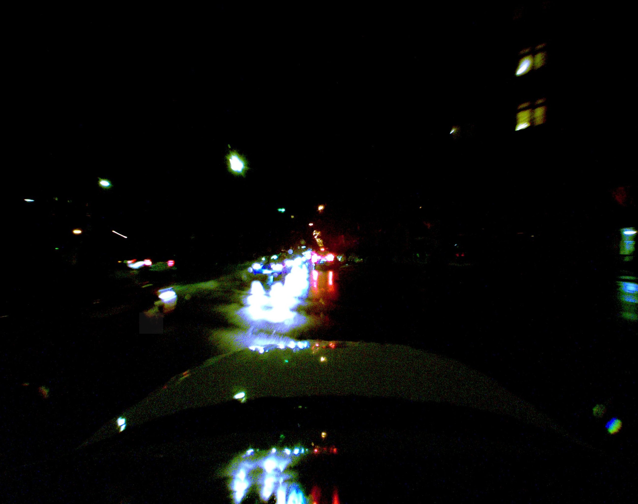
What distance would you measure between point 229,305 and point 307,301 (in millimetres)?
2220

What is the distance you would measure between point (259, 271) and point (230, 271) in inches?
1352

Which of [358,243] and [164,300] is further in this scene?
[358,243]

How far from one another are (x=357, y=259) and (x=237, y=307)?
23.1m

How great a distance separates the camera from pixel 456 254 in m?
17.4

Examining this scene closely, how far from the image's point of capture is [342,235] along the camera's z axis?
2683 cm

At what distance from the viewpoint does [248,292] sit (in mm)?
8744

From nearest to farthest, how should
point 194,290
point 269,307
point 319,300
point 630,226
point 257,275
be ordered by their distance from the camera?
point 269,307 < point 319,300 < point 194,290 < point 257,275 < point 630,226

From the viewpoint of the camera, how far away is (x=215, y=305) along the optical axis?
673 centimetres

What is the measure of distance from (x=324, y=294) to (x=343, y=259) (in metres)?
23.1

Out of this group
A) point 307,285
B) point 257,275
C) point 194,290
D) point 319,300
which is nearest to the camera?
point 319,300

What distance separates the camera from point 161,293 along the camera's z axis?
4.90 meters

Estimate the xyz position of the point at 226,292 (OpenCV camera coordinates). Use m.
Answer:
(-3.57, 1.52, 8.76)

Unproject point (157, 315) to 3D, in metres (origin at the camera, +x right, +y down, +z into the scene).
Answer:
(-3.32, 1.29, 4.78)

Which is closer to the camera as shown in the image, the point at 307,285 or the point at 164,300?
the point at 164,300

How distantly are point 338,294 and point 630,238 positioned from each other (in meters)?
22.7

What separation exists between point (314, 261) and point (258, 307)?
56.5ft

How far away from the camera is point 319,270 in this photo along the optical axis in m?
23.5

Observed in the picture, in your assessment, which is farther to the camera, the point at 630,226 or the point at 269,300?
the point at 630,226

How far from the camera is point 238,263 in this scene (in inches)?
1305

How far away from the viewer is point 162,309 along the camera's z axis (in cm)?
499

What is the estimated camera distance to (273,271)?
13.8 m

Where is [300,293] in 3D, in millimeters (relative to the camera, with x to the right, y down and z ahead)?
(-810, 1498, 8518)
